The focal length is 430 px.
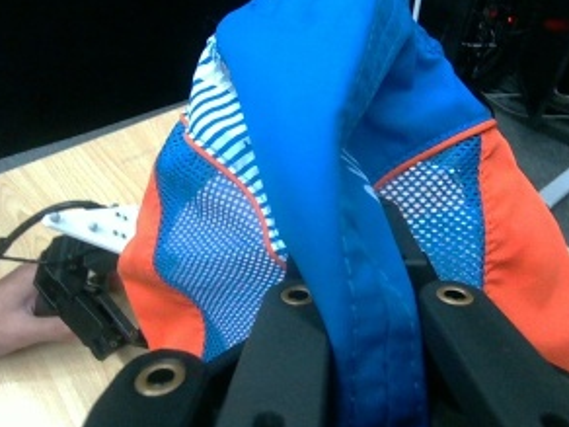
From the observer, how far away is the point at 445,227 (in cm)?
11.3

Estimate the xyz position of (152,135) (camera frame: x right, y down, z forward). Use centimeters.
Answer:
(-20.2, -12.1, 66.7)

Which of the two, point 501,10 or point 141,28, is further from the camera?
point 501,10

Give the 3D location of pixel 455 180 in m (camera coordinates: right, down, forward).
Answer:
(0.048, -0.009, 0.115)

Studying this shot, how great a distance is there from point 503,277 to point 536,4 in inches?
83.32

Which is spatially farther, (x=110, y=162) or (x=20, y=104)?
(x=20, y=104)

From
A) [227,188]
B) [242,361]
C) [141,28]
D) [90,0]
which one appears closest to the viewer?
[242,361]

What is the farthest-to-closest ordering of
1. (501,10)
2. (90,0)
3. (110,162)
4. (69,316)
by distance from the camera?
1. (501,10)
2. (90,0)
3. (110,162)
4. (69,316)

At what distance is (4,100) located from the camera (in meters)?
1.354

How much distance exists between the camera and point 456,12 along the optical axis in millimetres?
1569

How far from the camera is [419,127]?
0.385 ft

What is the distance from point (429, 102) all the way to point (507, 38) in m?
2.138

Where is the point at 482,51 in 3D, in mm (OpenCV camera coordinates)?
(913, -746, 1888)

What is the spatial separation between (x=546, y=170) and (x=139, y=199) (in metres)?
1.596

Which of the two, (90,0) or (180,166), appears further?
(90,0)

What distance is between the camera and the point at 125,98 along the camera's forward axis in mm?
1560

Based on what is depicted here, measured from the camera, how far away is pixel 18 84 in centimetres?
135.0

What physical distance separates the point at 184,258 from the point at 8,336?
336 mm

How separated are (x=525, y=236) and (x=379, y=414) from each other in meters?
0.072

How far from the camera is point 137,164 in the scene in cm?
61.4

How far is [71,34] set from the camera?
134.9cm

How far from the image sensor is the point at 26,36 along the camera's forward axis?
4.230 ft

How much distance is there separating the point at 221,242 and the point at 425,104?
2.75 inches
